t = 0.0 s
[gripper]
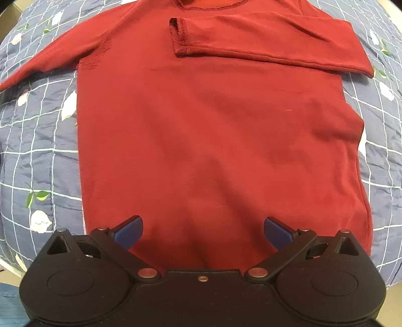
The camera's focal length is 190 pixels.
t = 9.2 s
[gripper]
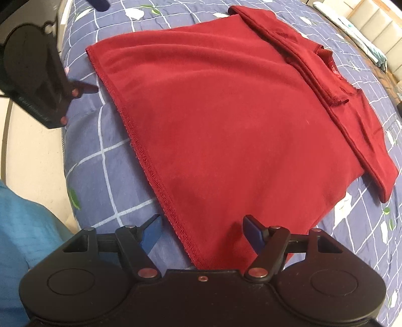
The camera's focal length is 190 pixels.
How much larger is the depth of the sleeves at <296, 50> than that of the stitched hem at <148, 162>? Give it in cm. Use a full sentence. The sleeves at <296, 50> are more remote from the camera than the stitched hem at <148, 162> by 9.8 cm.
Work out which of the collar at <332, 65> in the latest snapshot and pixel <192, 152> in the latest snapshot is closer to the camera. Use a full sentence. Weighing the collar at <332, 65> in the latest snapshot against pixel <192, 152> in the latest snapshot for camera distance, the nearer is pixel <192, 152> in the latest snapshot.
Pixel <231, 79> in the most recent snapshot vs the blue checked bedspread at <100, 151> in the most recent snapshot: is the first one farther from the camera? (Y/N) Y
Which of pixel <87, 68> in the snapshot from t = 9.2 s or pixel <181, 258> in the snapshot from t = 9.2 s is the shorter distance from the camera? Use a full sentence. Of the two, pixel <87, 68> in the snapshot from t = 9.2 s and pixel <181, 258> in the snapshot from t = 9.2 s, the one nearest the camera is pixel <181, 258> in the snapshot from t = 9.2 s.
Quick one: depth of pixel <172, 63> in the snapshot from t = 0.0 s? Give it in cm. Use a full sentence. As far as I can tell, pixel <172, 63> in the snapshot from t = 0.0 s is 21.2 cm from the camera.
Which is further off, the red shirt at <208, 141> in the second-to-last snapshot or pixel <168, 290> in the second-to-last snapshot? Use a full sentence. Of the red shirt at <208, 141> in the second-to-last snapshot and pixel <168, 290> in the second-to-last snapshot, the one farther from the camera is the red shirt at <208, 141> in the second-to-last snapshot.
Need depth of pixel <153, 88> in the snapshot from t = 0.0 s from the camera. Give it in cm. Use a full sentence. Seen from the camera, pixel <153, 88> in the snapshot from t = 0.0 s lies at a depth of 21.0 cm.
